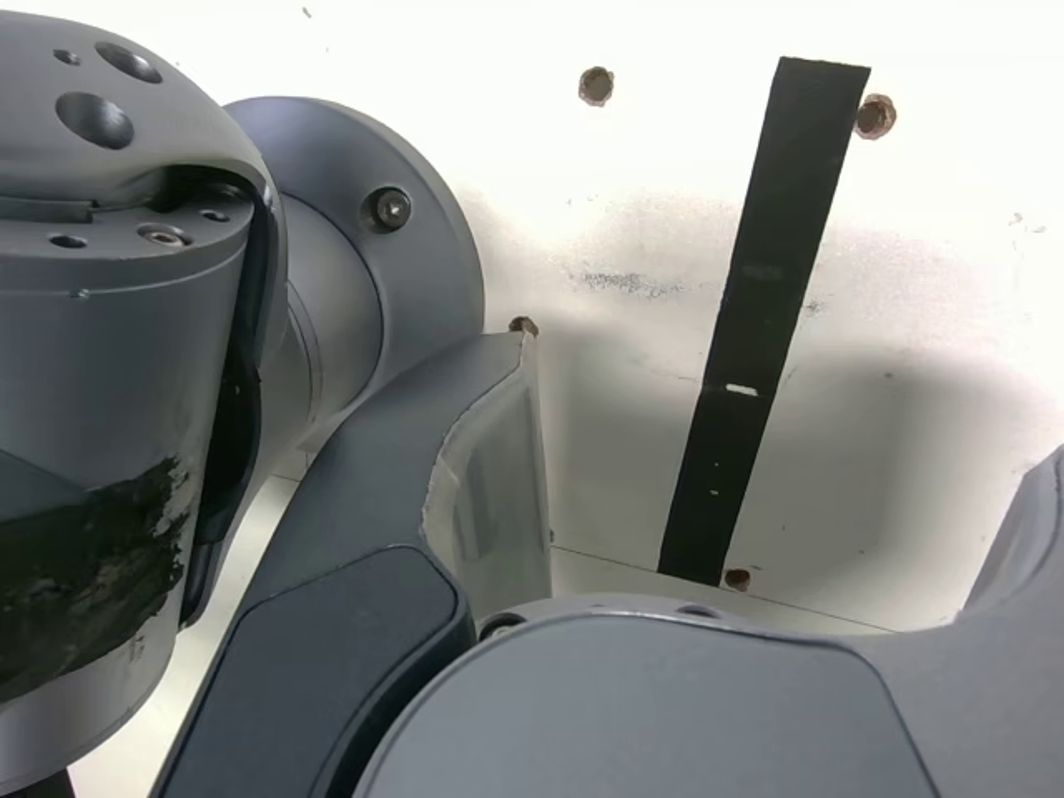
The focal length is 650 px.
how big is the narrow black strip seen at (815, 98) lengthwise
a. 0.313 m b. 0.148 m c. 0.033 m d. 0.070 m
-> b.
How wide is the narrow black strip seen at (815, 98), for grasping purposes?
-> 0.020 m
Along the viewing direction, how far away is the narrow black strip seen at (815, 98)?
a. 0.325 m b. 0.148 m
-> b.
